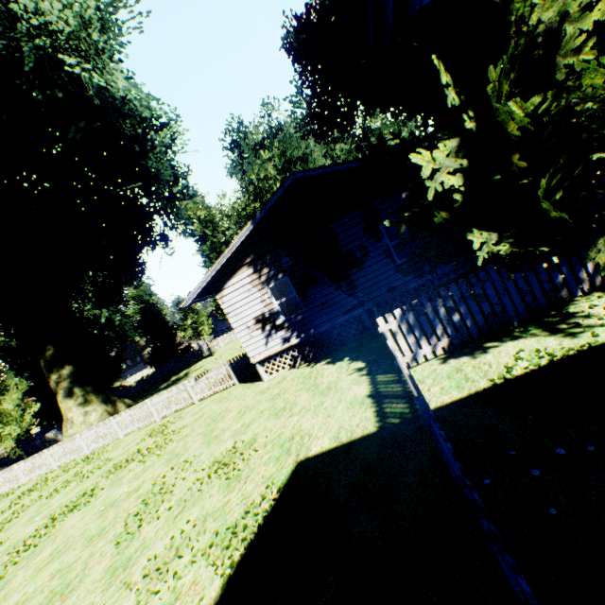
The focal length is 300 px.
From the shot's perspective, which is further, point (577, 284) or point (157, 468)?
point (157, 468)

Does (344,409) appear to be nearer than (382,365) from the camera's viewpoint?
Yes

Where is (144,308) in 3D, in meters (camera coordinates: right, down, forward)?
(-25.70, 1.00, 49.09)

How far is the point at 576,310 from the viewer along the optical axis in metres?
6.24

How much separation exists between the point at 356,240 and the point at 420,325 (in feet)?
12.9

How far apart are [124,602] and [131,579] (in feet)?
1.43

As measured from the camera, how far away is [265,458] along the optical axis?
22.5 ft

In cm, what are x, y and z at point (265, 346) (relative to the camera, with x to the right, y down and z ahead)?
(-157, 185, 1273)

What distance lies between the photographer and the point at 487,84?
266 inches

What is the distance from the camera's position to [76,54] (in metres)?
14.3

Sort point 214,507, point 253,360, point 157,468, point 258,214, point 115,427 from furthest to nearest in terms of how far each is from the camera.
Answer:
point 115,427, point 253,360, point 258,214, point 157,468, point 214,507

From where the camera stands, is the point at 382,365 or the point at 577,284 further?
the point at 382,365

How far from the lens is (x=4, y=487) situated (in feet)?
59.9

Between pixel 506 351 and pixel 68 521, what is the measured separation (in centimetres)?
1282

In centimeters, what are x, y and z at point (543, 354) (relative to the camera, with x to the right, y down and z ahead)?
(433, 93, 545)

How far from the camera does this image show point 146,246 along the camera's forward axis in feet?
109

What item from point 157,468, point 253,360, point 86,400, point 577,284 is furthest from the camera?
point 86,400

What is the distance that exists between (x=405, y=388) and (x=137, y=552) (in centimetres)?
627

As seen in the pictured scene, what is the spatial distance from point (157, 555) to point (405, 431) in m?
5.00

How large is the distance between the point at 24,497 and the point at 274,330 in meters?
14.9

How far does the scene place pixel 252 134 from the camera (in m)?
61.7

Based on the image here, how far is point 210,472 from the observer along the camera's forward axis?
7453 mm

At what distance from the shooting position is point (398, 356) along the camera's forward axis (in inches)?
220
